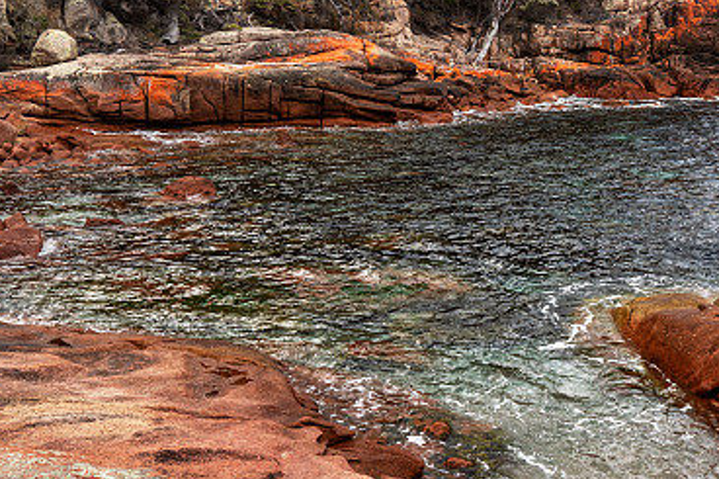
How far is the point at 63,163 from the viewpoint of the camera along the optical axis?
79.5 ft

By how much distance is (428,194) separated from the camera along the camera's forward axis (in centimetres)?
1973

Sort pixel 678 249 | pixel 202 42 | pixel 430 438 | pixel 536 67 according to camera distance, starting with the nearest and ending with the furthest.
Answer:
pixel 430 438 → pixel 678 249 → pixel 202 42 → pixel 536 67

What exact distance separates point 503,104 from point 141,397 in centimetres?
3667

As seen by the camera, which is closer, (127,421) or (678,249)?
(127,421)

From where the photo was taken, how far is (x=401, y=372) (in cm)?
955

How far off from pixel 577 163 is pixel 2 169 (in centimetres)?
2059

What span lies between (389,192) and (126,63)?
18.9 m

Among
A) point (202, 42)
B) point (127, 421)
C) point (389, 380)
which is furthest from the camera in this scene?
point (202, 42)

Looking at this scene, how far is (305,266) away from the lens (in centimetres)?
1386

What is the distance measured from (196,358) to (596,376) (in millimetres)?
5613

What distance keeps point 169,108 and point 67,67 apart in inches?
210

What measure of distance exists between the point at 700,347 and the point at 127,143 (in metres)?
24.8

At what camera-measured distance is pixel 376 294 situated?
40.6 ft

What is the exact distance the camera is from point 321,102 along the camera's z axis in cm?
3379

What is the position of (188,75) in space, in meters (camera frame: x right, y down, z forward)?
(-8.34, -8.44, 31.99)

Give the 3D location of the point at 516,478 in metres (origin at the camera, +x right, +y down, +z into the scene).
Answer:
(1.78, 2.53, 7.14)

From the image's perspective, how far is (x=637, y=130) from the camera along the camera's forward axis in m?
31.2

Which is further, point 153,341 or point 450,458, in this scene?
point 153,341

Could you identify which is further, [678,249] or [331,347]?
[678,249]

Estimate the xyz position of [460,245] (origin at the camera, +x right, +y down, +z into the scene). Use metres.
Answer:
(2.50, 0.06, 14.98)

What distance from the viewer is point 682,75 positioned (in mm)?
47070

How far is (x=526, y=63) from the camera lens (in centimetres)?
5127
